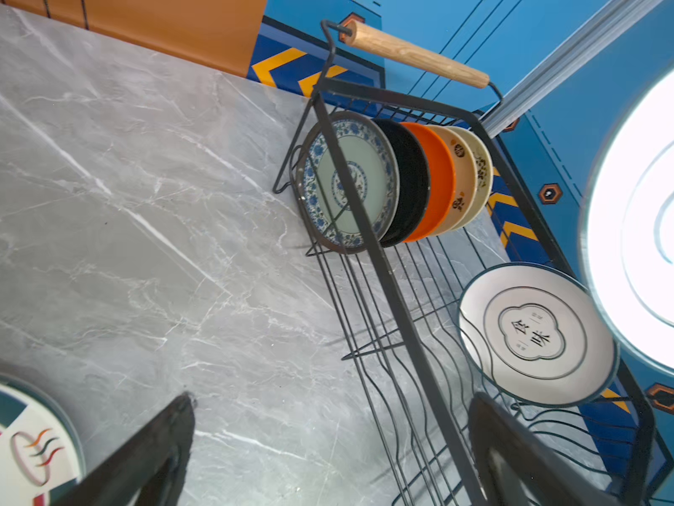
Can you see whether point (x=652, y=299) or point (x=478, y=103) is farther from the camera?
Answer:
point (x=478, y=103)
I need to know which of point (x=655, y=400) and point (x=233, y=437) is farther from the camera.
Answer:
point (x=655, y=400)
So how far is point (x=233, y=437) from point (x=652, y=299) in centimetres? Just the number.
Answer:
32.2
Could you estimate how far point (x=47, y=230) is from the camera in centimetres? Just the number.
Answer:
24.1
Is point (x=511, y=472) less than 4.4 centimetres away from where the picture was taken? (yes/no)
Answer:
No
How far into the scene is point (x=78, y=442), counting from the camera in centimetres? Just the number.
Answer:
19.4
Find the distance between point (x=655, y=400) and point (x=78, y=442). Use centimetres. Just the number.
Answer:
82.8
